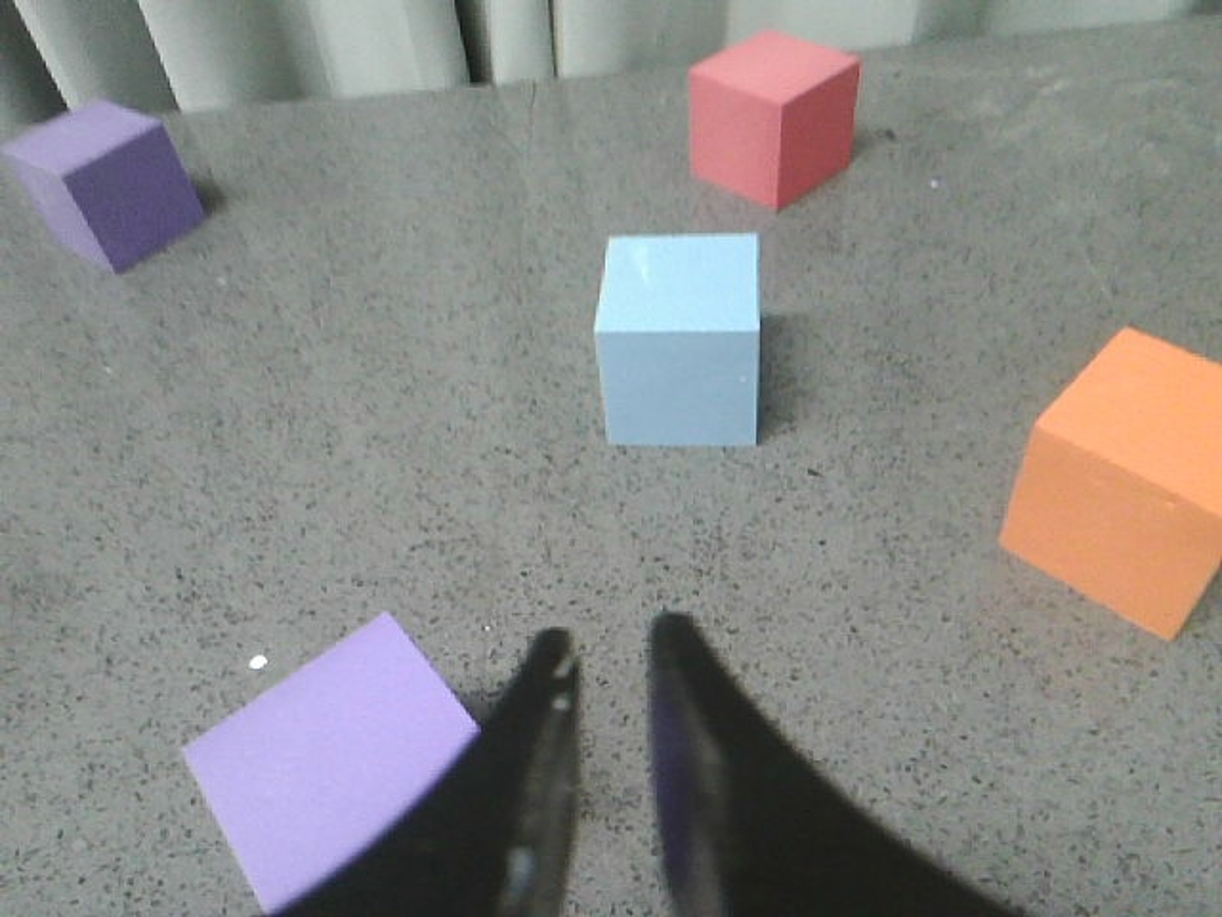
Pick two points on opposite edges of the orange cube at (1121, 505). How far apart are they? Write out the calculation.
Real size ~ 8.3 cm
Edge pixels: (1074, 588), (1205, 359)
Size in pixels = sqrt((1205 - 1074)**2 + (588 - 359)**2) = 264 px
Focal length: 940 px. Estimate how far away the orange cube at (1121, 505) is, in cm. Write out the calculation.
Depth = focal length * real size / size in pixels = 940 * 8.3 / 264 = 29.6 cm
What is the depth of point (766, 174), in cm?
47.7
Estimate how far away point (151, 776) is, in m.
0.301
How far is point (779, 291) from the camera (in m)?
0.442
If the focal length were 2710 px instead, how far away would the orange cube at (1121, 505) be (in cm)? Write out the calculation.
Depth = focal length * real size / size in pixels = 2710 * 8.3 / 264 = 85.2 cm
